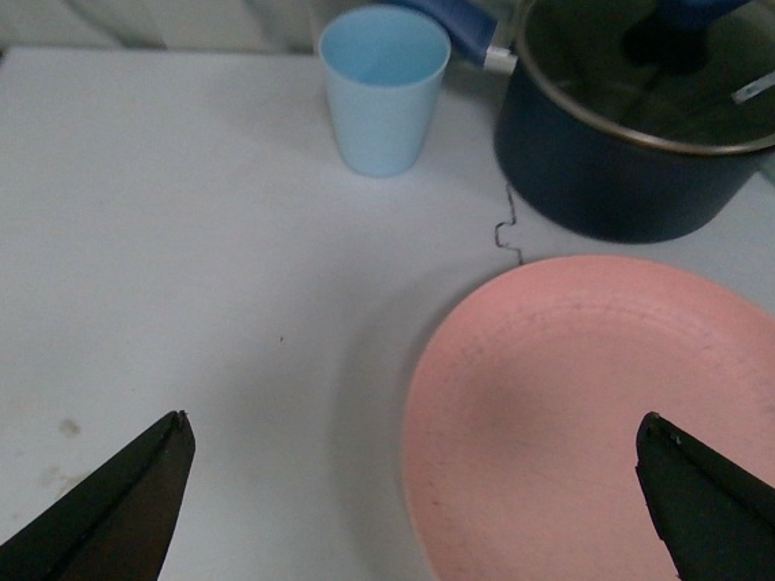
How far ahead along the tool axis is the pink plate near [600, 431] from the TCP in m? 0.135
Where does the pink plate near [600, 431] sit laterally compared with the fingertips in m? 0.121 to the right
